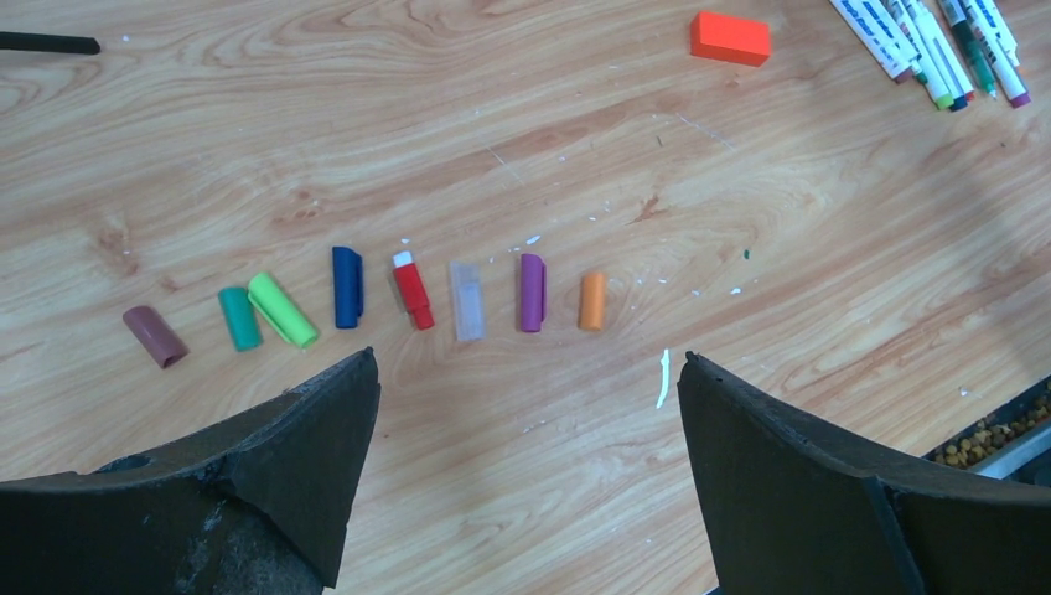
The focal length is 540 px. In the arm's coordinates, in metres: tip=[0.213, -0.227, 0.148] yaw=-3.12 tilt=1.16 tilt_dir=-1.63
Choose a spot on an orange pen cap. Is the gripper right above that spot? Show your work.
Orange pen cap: pixel (593, 288)
Where the gripper would land: (484, 403)
Offset right in the picture ≈ 0.056 m
Offset up in the picture ≈ 0.064 m
Picture right, in the arm's axes = (cos(yaw), sin(yaw)) = (cos(-3.12), sin(-3.12)) = (-1.000, -0.022)
Picture up, in the arm's axes = (-sin(yaw), cos(yaw)) = (0.022, -1.000)
Move = offset right · picture right + offset up · picture up = 0.056 · (-1.000, -0.022) + 0.064 · (0.022, -1.000) = (-0.055, -0.065) m
Target = tip + move = (0.213, -0.227) + (-0.055, -0.065) = (0.158, -0.292) m
Distance to move = √((-0.055)² + (-0.065)²) = 0.085 m
Lined up (within 0.02 m)? 0.085 ≥ 0.02, so no
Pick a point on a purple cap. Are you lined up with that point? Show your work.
Purple cap: pixel (534, 269)
Where the gripper would land: (484, 403)
Offset right in the picture ≈ 0.024 m
Offset up in the picture ≈ 0.071 m
Picture right, in the arm's axes = (cos(yaw), sin(yaw)) = (cos(-3.12), sin(-3.12)) = (-1.000, -0.022)
Picture up, in the arm's axes = (-sin(yaw), cos(yaw)) = (0.022, -1.000)
Move = offset right · picture right + offset up · picture up = 0.024 · (-1.000, -0.022) + 0.071 · (0.022, -1.000) = (-0.022, -0.072) m
Target = tip + move = (0.213, -0.227) + (-0.022, -0.072) = (0.191, -0.299) m
Distance to move = √((-0.022)² + (-0.072)²) = 0.075 m
Lined up (within 0.02 m)? 0.075 ≥ 0.02, so no
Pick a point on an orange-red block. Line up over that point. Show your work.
Orange-red block: pixel (728, 37)
Where the gripper would land: (484, 403)
Offset right in the picture ≈ 0.147 m
Offset up in the picture ≈ 0.234 m
Picture right, in the arm's axes = (cos(yaw), sin(yaw)) = (cos(-3.12), sin(-3.12)) = (-1.000, -0.022)
Picture up, in the arm's axes = (-sin(yaw), cos(yaw)) = (0.022, -1.000)
Move = offset right · picture right + offset up · picture up = 0.147 · (-1.000, -0.022) + 0.234 · (0.022, -1.000) = (-0.142, -0.237) m
Target = tip + move = (0.213, -0.227) + (-0.142, -0.237) = (0.071, -0.464) m
Distance to move = √((-0.142)² + (-0.237)²) = 0.276 m
Lined up already (within 0.02 m)? 0.276 ≥ 0.02, so no
